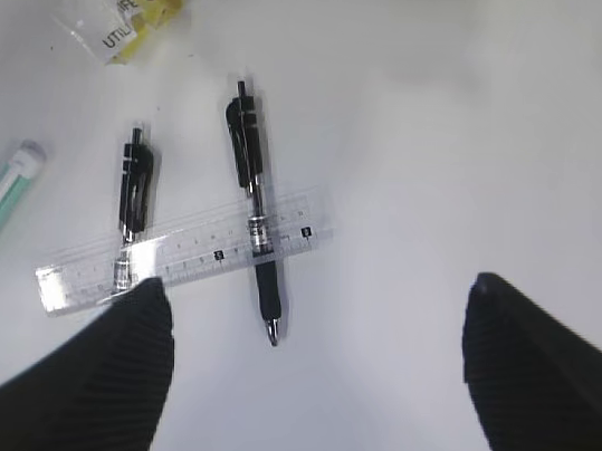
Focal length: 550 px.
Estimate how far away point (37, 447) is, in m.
0.064
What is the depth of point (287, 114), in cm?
29.9
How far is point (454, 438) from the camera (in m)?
0.301
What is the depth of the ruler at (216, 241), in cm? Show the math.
Actual size ≈ 16.5 cm
Edges: (39, 287), (322, 215)
Size in the image = √((322 - 39)² + (287 - 215)²) = 292 px
Distance = focal length × actual size / size in the image = 550 × 16.5 / 292 = 31.1 cm
